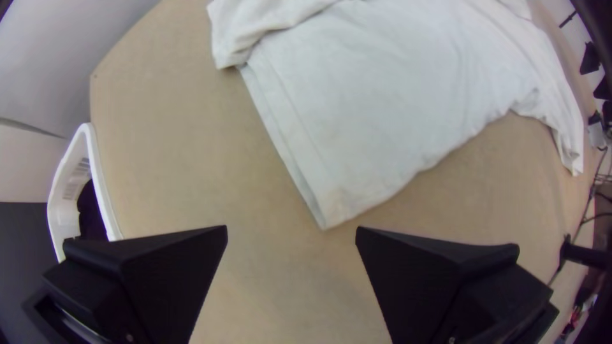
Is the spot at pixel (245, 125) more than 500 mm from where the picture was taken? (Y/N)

N

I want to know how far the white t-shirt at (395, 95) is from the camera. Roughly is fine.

18 cm

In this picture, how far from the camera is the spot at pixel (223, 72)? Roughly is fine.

22 cm

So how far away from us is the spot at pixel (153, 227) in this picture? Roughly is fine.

22 cm

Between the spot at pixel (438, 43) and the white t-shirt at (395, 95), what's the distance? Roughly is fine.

11 cm

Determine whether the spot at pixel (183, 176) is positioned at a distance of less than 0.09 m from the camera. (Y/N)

N

